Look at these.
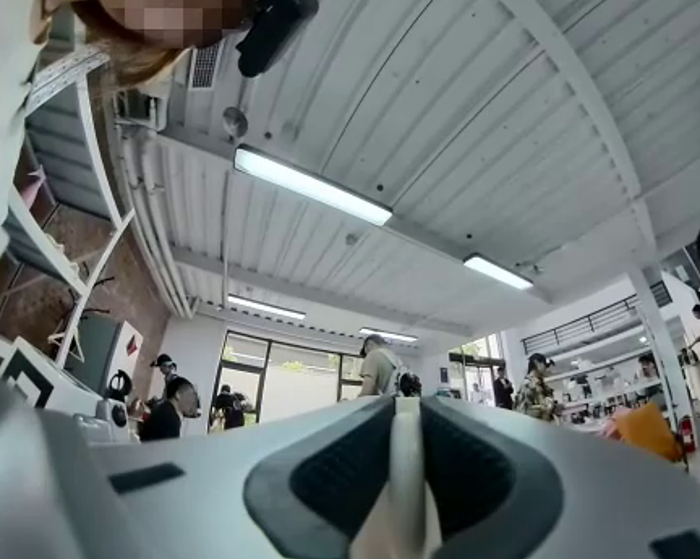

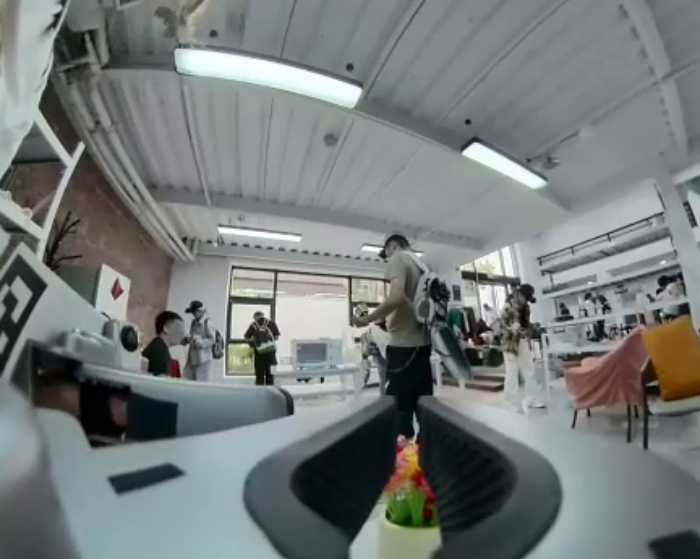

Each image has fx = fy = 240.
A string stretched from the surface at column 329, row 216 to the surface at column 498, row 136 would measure 253 cm.
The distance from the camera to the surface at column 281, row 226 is 420 cm.
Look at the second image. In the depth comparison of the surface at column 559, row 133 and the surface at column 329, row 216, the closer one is the surface at column 559, row 133.
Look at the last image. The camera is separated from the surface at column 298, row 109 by 196 cm.
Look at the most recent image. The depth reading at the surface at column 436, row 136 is 197 cm.
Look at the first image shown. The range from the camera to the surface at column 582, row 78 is 83 cm.
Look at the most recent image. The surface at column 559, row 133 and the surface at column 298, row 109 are 263 cm apart.
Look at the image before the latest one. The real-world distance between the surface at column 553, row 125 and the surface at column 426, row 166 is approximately 109 cm.
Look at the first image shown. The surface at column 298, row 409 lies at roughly 510 cm from the camera.
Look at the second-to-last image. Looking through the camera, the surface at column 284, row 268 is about 350 cm away.
